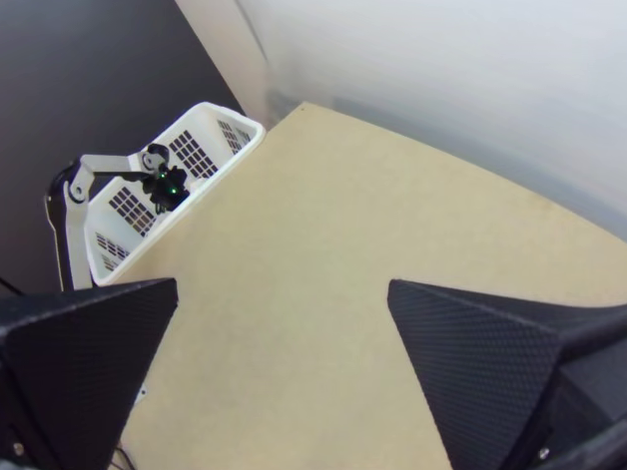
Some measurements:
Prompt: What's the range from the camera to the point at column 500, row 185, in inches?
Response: Its depth is about 19.2 inches.

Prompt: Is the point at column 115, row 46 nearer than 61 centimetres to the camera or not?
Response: no

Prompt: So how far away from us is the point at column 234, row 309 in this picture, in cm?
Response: Roughly 53.8 centimetres from the viewpoint.

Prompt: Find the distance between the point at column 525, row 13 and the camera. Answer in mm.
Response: 347 millimetres or so.

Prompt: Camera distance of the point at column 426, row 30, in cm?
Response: That's 51.9 centimetres.

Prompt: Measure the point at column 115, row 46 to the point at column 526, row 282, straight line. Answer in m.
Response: Best guess: 1.591 metres.

